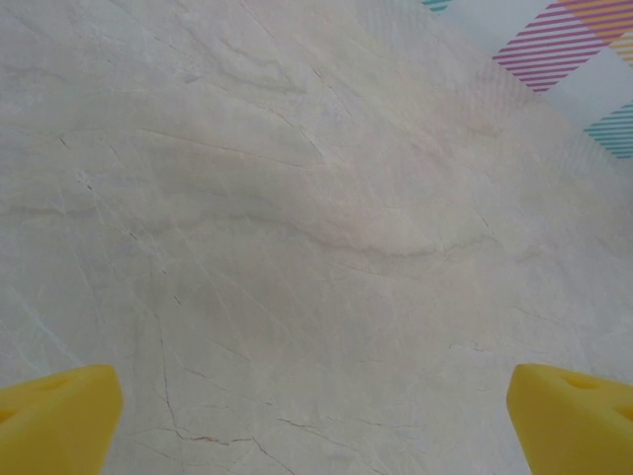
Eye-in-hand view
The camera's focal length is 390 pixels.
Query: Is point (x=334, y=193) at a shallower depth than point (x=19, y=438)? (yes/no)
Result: no
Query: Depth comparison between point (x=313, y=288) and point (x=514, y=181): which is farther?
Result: point (x=514, y=181)
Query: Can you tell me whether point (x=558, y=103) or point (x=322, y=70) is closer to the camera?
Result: point (x=322, y=70)
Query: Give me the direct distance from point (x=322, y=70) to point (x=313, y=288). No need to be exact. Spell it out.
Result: one hundred eighty-two millimetres
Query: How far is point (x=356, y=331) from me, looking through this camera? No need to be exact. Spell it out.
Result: two hundred thirty-two millimetres
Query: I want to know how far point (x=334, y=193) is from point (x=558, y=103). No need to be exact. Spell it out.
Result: four hundred nineteen millimetres
